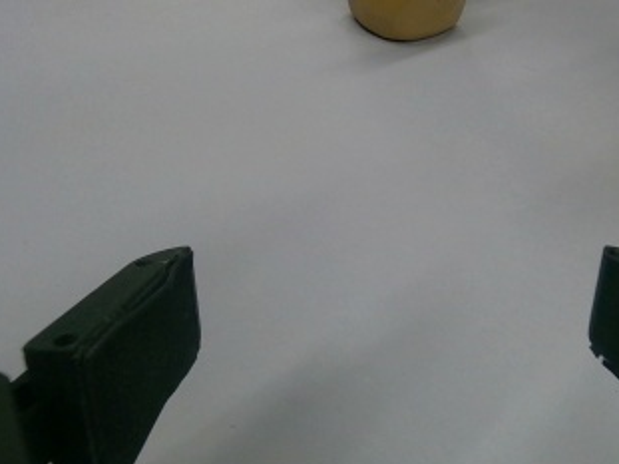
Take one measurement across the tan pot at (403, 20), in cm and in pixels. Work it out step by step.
True span ≈ 6.8 cm
Opposite edges: (359, 19), (456, 19)
Apparent span = 456 − 359 = 97 px
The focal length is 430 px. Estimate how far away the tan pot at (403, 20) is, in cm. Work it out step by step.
Depth = focal length × true span / apparent span = 430 × 6.8 / 97 = 30.1 cm
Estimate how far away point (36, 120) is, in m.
0.206
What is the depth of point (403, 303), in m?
0.158
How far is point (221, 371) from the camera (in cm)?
13.5
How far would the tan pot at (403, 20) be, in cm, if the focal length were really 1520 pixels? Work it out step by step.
Depth = focal length × true span / apparent span = 1520 × 6.8 / 97 = 106.6 cm
